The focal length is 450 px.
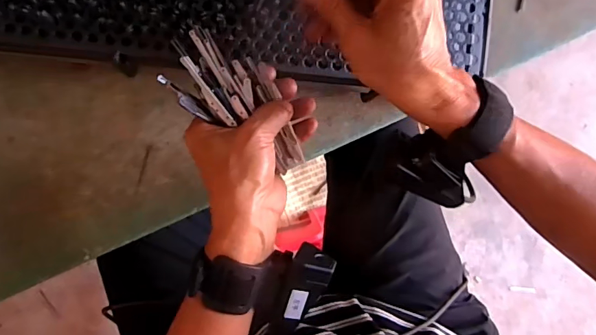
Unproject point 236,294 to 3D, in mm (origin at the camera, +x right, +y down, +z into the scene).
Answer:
(-41, 84, 299)

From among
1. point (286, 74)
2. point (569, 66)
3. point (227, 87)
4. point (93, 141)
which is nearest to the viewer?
point (227, 87)

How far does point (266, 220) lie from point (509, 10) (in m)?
0.35

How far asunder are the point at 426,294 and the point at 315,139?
0.21 m

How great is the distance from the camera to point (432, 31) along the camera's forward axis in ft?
0.88

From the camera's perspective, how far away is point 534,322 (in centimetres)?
112.3

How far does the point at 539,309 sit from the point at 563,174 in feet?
3.21

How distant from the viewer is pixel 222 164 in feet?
0.99

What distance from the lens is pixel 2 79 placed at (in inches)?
15.49

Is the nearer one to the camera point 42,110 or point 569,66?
point 42,110

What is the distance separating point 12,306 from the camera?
96.9cm

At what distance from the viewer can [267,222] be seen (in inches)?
12.24

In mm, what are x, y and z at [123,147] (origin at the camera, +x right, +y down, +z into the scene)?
(-161, -18, 419)

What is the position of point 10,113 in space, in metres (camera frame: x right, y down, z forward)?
(-0.253, -0.047, 0.399)

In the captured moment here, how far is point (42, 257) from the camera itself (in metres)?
0.40

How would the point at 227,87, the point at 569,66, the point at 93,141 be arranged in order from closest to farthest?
1. the point at 227,87
2. the point at 93,141
3. the point at 569,66

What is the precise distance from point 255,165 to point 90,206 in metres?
0.20

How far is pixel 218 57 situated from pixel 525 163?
22.3cm

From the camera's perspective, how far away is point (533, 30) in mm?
473

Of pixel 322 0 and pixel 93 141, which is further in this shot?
pixel 93 141

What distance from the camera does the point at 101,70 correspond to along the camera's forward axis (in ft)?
1.35

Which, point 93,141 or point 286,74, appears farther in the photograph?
point 93,141

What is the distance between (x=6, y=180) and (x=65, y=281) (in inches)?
25.11
